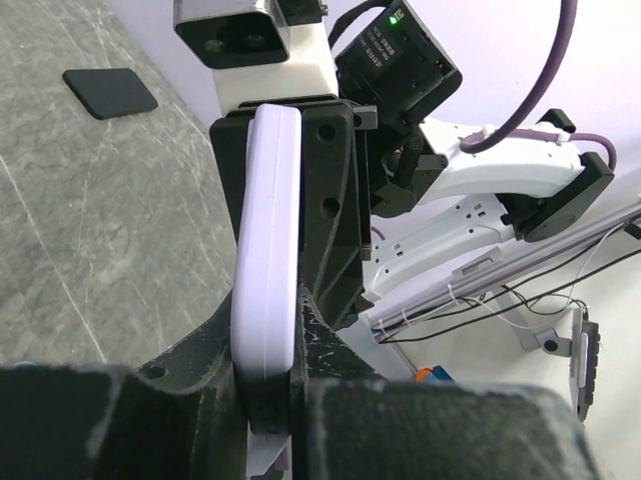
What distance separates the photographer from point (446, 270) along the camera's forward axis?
2.935ft

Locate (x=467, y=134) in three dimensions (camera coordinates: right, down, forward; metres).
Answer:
(0.127, -0.092, 0.384)

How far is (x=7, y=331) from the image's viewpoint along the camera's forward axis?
0.314 metres

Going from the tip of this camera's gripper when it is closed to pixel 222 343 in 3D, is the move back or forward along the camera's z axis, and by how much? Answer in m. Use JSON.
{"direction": "back", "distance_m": 0.058}

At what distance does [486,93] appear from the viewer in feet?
2.400

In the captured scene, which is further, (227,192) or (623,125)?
(623,125)

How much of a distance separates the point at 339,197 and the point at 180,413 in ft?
0.508

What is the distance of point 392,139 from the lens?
308 millimetres

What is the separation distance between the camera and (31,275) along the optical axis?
353 millimetres

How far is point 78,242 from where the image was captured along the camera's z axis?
0.411m

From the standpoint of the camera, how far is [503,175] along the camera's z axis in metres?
0.396

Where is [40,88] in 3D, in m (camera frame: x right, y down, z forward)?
(-0.320, -0.174, 0.471)

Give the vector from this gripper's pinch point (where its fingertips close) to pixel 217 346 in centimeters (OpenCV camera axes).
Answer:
(-0.6, 0.4, -5.9)

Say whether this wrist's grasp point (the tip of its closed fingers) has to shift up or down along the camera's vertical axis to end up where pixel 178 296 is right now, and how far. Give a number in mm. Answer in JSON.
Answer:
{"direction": "down", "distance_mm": 47}

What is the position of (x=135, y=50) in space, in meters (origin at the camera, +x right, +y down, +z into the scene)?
(-0.309, -0.317, 0.701)

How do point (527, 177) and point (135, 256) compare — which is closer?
point (527, 177)

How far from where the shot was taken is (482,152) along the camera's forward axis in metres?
0.371

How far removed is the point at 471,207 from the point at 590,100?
0.427 m

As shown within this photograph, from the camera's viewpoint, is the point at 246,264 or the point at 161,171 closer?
the point at 246,264

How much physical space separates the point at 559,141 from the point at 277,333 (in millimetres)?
431

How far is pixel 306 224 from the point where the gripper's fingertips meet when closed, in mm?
53

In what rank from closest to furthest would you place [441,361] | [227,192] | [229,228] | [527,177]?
[227,192]
[527,177]
[229,228]
[441,361]

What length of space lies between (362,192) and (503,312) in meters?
0.764

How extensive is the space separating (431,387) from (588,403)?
764 millimetres

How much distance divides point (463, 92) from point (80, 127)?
0.582 m

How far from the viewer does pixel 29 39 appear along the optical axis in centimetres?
49.7

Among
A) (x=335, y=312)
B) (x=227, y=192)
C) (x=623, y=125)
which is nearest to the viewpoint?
(x=227, y=192)
